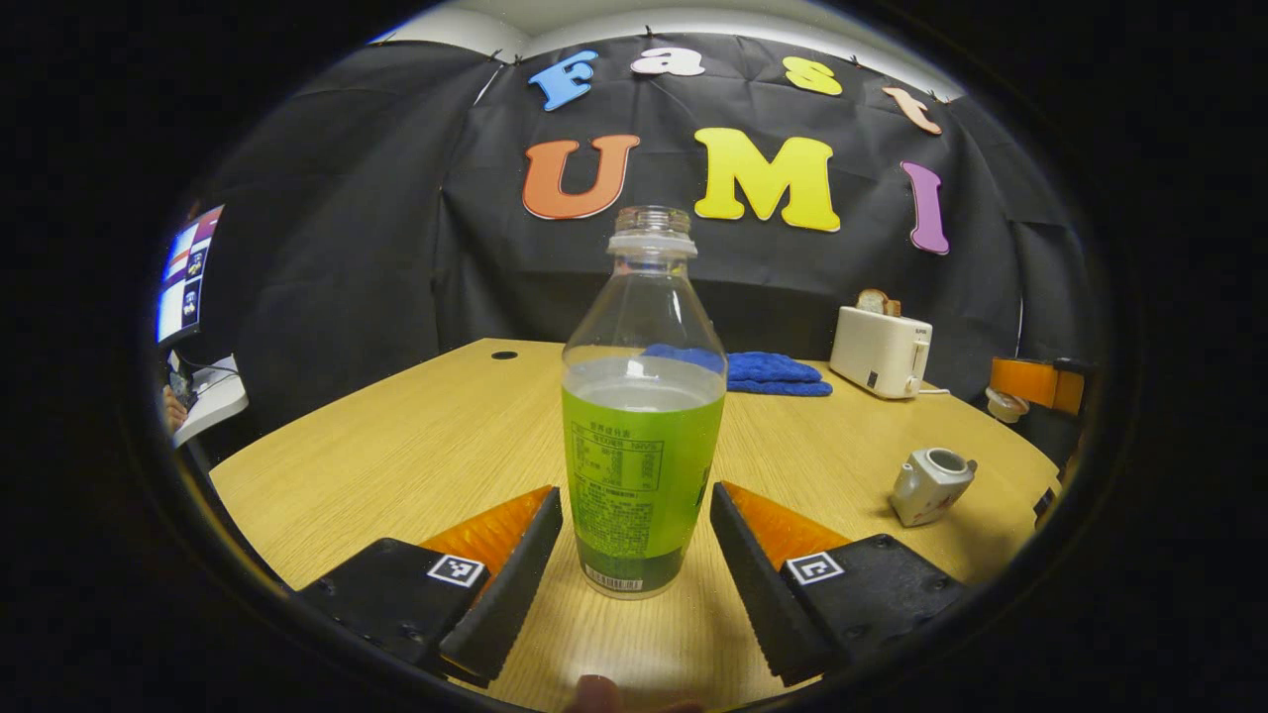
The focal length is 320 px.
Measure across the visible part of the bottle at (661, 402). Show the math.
Real span ≈ 5.5 cm
Edge pixels: (563, 400), (722, 404)
Span in the image = √((722 - 563)² + (404 - 400)²) = 159 px
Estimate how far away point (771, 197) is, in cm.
55.7
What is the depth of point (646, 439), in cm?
9.8
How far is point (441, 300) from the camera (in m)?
0.725
